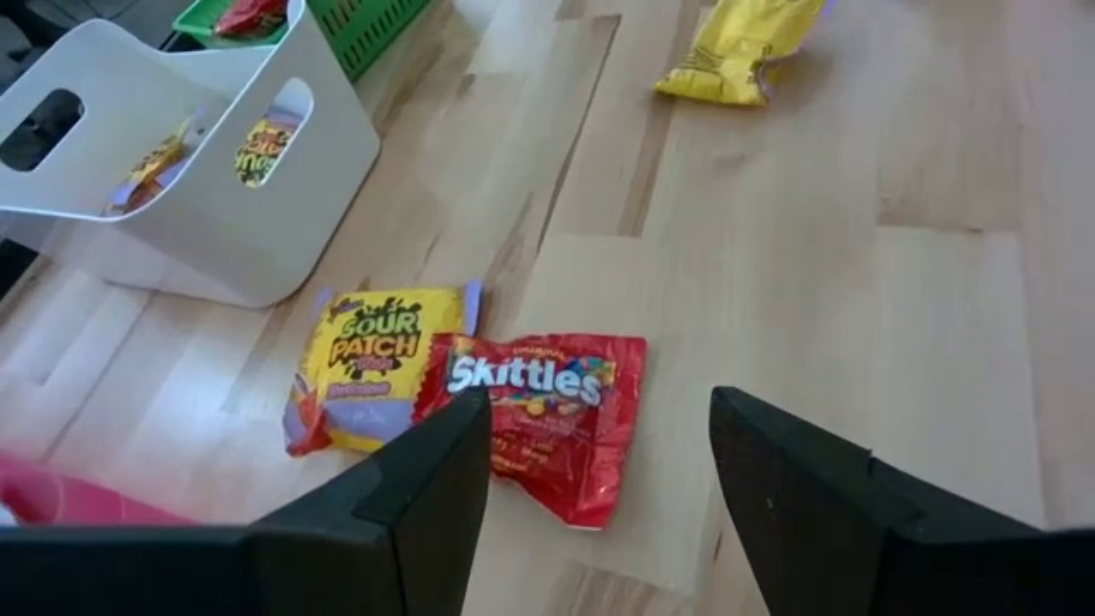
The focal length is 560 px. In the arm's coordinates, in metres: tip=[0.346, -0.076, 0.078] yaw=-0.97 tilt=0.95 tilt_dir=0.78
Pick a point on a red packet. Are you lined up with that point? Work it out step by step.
Red packet: pixel (560, 379)
Where the gripper would land if lowered vertically: (648, 511)
Offset right in the picture ≈ -0.026 m
Offset up in the picture ≈ 0.046 m
Picture right, in the arm's axes = (cos(yaw), sin(yaw)) = (cos(-0.97), sin(-0.97)) = (0.565, -0.825)
Picture up, in the arm's axes = (-sin(yaw), cos(yaw)) = (0.825, 0.565)
Move = offset right * picture right + offset up * picture up = -0.026 * (0.565, -0.825) + 0.046 * (0.825, 0.565) = (0.023, 0.047) m
New position = tip + move = (0.346, -0.076) + (0.023, 0.047) = (0.369, -0.029) m
Distance to move = sqrt(0.023^2 + 0.047^2) = 0.052 m
Lined up (within 0.02 m)? 0.052 >= 0.02, so no
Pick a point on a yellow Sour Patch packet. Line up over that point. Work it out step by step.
Yellow Sour Patch packet: pixel (755, 31)
Where the gripper would land if lowered vertically: (648, 511)
Offset right in the picture ≈ 0.070 m
Offset up in the picture ≈ 0.194 m
Picture right, in the arm's axes = (cos(yaw), sin(yaw)) = (cos(-0.97), sin(-0.97)) = (0.565, -0.825)
Picture up, in the arm's axes = (-sin(yaw), cos(yaw)) = (0.825, 0.565)
Move = offset right * picture right + offset up * picture up = 0.070 * (0.565, -0.825) + 0.194 * (0.825, 0.565) = (0.200, 0.052) m
New position = tip + move = (0.346, -0.076) + (0.200, 0.052) = (0.546, -0.024) m
Distance to move = sqrt(0.200^2 + 0.052^2) = 0.207 m
Lined up before the move (within 0.02 m)? 0.207 >= 0.02, so no
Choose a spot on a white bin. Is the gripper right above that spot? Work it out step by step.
White bin: pixel (223, 242)
Where the gripper would land if lowered vertically: (648, 511)
Offset right in the picture ≈ -0.164 m
Offset up in the picture ≈ 0.110 m
Picture right, in the arm's axes = (cos(yaw), sin(yaw)) = (cos(-0.97), sin(-0.97)) = (0.565, -0.825)
Picture up, in the arm's axes = (-sin(yaw), cos(yaw)) = (0.825, 0.565)
Move = offset right * picture right + offset up * picture up = -0.164 * (0.565, -0.825) + 0.110 * (0.825, 0.565) = (-0.002, 0.197) m
New position = tip + move = (0.346, -0.076) + (-0.002, 0.197) = (0.344, 0.121) m
Distance to move = sqrt((-0.002)^2 + 0.197^2) = 0.197 m
Lined up (within 0.02 m)? 0.197 >= 0.02, so no
